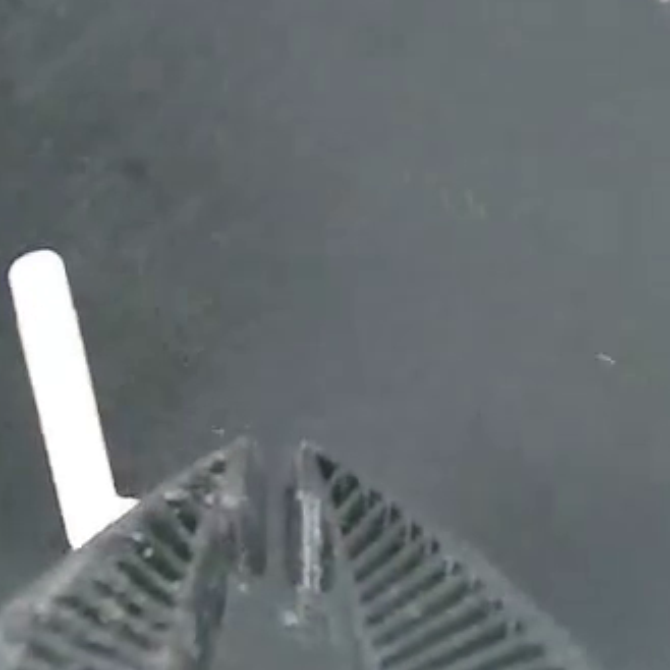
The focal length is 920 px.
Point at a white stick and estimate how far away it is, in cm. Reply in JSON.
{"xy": [39, 282], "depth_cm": 23.8}
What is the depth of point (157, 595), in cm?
10.1
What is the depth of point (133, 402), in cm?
24.2
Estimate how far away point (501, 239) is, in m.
0.278
